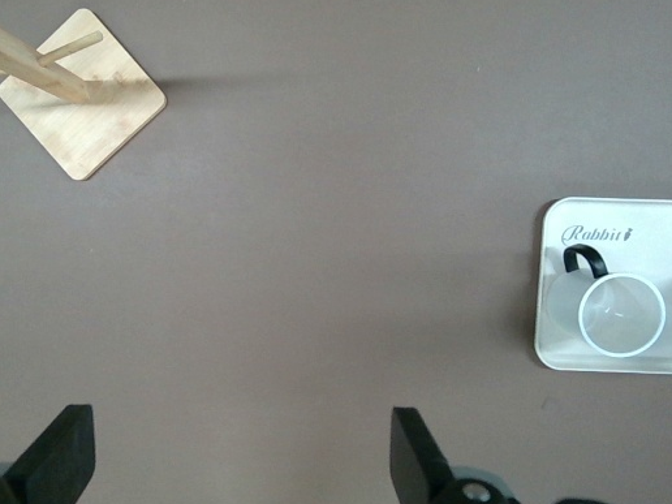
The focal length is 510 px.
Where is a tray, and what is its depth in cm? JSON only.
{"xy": [638, 235], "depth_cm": 63.4}
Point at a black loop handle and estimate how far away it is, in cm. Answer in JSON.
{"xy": [577, 250], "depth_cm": 60.6}
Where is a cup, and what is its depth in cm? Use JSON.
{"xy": [615, 310], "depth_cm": 63.6}
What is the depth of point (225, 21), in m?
0.635
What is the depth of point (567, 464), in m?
0.659
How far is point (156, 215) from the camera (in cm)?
65.6
